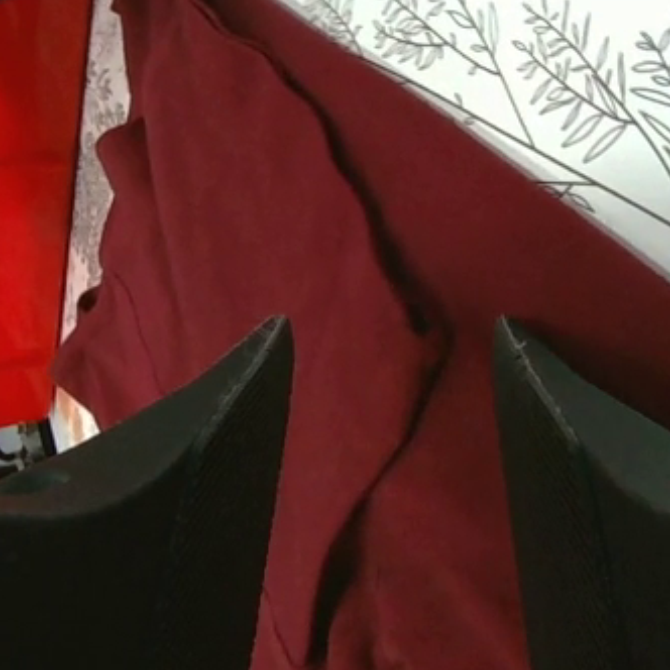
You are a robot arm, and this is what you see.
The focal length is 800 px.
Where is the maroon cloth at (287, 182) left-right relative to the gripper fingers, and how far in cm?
2.9 cm to the left.

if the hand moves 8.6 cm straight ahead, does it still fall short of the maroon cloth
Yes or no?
No.

